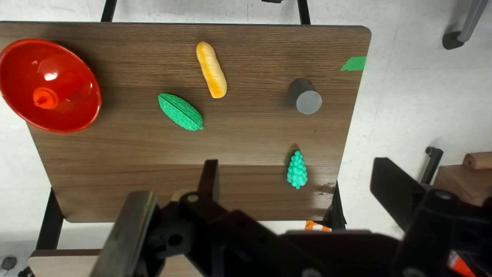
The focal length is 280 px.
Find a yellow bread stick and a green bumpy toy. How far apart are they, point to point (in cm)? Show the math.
Yellow bread stick: pixel (211, 70), depth ≈ 47.9 cm
Green bumpy toy: pixel (180, 111), depth ≈ 49.3 cm
Offset in the image plane ≈ 8.9 cm
Depth offset = 49.3 - 47.9 = 1.4 cm
Distance = √(offset in the image plane² + depth offset²) = √(8.9² + 1.4²) = 9.0 cm
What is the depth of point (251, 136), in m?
0.572
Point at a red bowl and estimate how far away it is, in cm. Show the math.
Position in the image: (72, 111)
Edge pixels: (50, 42), (50, 131)
Apparent size = 131 - 42 = 89 px
True size ≈ 15.0 cm
Depth = focal length · true size / apparent size = 280 · 15.0 / 89 = 47.2 cm
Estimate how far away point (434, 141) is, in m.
1.374
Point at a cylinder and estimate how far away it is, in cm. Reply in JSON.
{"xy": [308, 102], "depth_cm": 47.8}
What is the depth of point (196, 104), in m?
0.534
